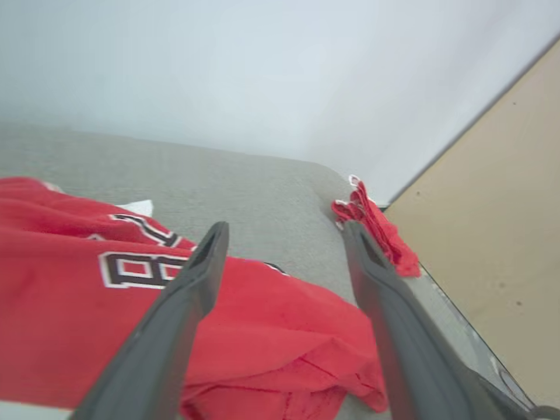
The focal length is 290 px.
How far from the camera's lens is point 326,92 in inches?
24.25

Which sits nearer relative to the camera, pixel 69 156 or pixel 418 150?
pixel 69 156

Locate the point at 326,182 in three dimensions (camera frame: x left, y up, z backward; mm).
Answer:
(-91, 53, -554)

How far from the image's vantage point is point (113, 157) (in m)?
0.30

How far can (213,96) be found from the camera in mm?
510

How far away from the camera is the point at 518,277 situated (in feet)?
2.95

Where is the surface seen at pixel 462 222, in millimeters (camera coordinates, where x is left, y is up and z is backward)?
(-679, -46, -1029)

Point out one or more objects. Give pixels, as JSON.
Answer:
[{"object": "garment", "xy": [26, 303]}]

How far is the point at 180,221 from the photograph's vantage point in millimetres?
282

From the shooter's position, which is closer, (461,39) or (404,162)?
(461,39)

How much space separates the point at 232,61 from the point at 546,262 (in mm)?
1070

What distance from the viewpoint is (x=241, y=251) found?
0.964ft

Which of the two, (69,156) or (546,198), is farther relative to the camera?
(546,198)

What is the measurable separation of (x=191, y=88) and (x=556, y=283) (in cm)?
114.6

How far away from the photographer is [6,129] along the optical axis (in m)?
0.26

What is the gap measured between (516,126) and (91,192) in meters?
1.18

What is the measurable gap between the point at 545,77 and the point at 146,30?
1.12 meters

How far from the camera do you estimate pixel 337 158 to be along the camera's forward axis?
2.626ft
